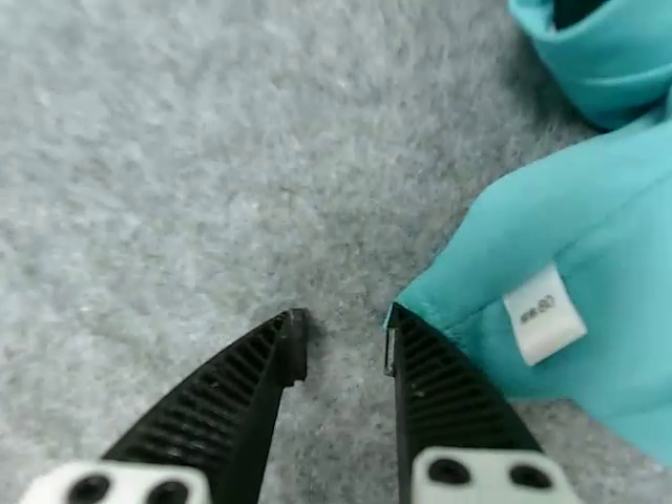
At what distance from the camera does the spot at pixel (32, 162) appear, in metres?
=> around 0.11 metres
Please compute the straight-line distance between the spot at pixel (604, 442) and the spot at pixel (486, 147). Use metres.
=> around 0.09 metres
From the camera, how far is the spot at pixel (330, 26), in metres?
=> around 0.10 metres
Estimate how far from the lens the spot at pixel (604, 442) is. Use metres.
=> around 0.14 metres
